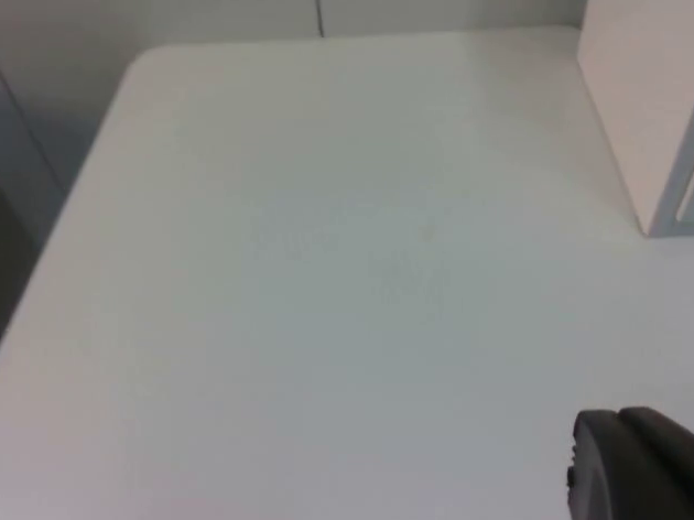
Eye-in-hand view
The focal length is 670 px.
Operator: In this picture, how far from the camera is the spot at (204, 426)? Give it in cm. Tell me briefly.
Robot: Roughly 44.8 centimeters.
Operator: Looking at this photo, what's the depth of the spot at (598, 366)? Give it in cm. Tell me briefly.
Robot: Looks like 45.8 centimeters.
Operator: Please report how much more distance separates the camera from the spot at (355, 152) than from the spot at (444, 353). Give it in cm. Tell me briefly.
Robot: Looks like 15.7 centimeters.
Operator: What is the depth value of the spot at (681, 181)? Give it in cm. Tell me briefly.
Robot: Around 48.7 centimeters.
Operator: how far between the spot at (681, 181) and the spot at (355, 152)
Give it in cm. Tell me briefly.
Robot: My estimate is 27.6 centimeters.
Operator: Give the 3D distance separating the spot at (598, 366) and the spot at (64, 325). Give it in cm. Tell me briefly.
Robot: I get 39.0 centimeters.
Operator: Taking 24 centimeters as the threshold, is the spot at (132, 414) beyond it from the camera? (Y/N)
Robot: Y
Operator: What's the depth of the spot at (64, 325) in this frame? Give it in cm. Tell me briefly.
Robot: 51.7 centimeters or so.
